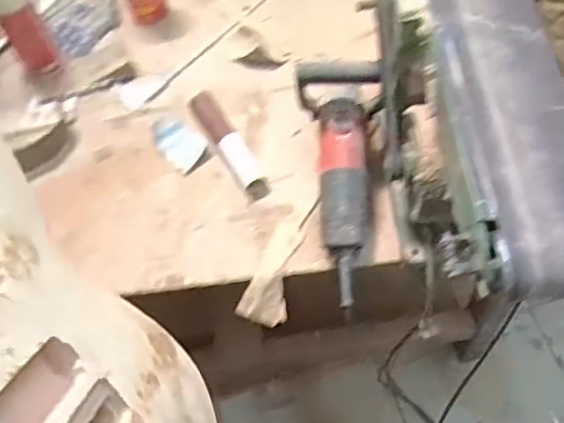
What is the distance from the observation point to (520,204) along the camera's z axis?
51.5cm

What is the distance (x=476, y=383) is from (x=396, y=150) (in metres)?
0.791

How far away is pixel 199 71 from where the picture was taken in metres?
0.997

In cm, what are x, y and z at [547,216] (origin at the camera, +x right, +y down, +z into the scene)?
(22.9, 0.4, 51.0)

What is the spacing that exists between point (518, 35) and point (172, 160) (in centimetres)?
50.9

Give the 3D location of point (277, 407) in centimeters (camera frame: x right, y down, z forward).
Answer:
(-1.1, 46.6, 144.2)

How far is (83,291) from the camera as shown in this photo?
483mm

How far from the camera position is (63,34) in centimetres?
104.0

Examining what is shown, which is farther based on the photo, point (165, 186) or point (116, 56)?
point (116, 56)

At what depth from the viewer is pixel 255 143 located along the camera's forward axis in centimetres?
92.4

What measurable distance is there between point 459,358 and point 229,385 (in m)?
0.514

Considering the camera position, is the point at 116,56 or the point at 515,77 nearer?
the point at 515,77

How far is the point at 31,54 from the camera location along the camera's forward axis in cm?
96.6

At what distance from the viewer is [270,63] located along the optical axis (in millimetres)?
973

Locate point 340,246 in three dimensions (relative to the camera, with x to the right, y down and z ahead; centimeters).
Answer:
(7.5, 4.5, 77.7)

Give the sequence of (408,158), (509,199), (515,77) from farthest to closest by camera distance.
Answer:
(408,158) > (515,77) > (509,199)

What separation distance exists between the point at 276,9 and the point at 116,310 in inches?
27.65

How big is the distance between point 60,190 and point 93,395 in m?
0.510

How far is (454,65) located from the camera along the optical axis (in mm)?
603

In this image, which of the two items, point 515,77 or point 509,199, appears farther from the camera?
point 515,77

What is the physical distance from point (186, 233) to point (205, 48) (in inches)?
12.94

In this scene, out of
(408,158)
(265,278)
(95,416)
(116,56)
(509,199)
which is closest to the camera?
(95,416)

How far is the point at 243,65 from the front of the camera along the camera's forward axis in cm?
98.0
